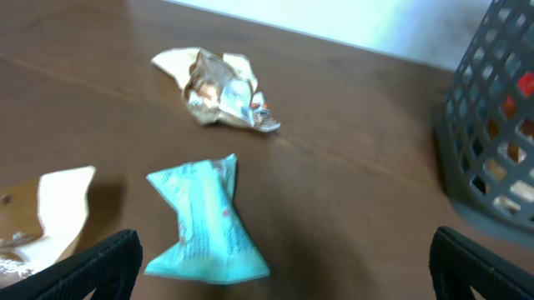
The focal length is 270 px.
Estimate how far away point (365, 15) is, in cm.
53.2
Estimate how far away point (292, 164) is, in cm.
31.4
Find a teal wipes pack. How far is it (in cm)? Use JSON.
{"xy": [214, 257], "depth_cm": 19.6}
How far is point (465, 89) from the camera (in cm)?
30.4
